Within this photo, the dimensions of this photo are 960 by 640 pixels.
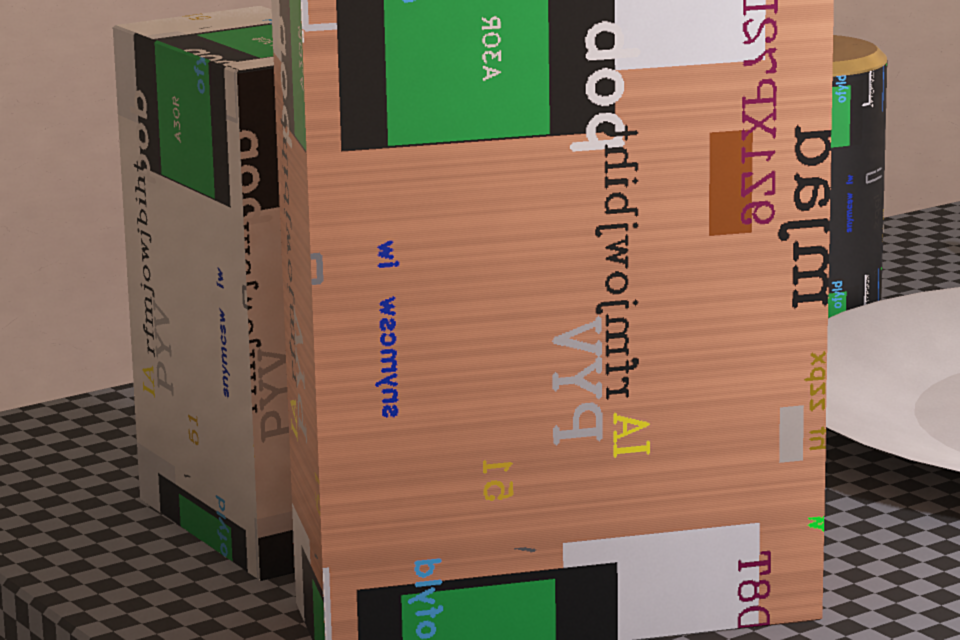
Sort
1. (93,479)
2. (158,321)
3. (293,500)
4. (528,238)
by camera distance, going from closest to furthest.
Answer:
1. (528,238)
2. (293,500)
3. (158,321)
4. (93,479)

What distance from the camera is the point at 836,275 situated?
1161 millimetres

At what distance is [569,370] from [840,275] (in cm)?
32.3

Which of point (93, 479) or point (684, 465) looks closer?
point (684, 465)

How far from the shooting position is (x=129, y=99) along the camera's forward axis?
3.180 ft

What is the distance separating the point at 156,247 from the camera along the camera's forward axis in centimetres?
97.2

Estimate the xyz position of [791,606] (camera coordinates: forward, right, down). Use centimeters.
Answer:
(90.4, 9.9, 9.1)

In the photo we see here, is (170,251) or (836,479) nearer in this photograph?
(170,251)

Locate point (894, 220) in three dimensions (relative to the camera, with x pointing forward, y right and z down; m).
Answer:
(1.365, 0.200, -0.048)

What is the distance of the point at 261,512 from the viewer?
0.94 m

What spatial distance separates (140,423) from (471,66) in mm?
243

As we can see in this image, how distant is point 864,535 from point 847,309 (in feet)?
0.68

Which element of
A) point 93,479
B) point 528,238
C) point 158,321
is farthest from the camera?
point 93,479

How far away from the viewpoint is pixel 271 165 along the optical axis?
911 mm

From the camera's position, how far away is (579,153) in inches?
33.24

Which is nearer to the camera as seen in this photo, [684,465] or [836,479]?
[684,465]

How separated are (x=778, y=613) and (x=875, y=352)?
248 mm

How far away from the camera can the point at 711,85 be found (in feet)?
2.78

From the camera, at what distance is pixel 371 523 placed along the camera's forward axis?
863mm

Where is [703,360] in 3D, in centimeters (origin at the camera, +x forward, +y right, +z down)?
(87.3, 6.9, 1.2)

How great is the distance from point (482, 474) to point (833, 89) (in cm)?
33.5

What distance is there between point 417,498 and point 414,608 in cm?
3.6

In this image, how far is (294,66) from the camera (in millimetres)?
834
